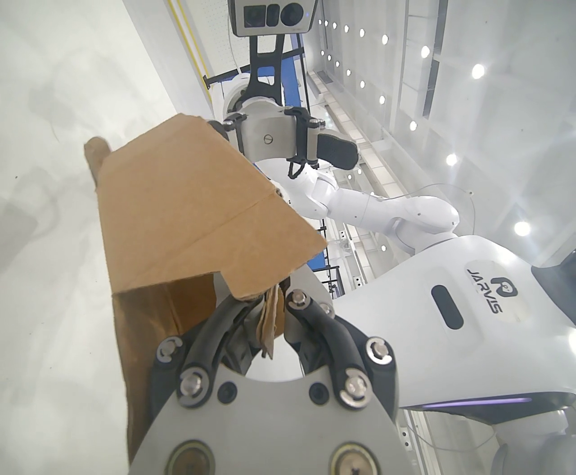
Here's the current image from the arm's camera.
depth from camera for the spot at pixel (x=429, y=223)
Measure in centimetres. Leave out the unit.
45.2
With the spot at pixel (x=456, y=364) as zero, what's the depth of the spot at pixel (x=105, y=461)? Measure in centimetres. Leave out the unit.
-8.3
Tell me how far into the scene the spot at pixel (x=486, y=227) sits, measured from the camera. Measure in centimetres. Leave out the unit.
373.6
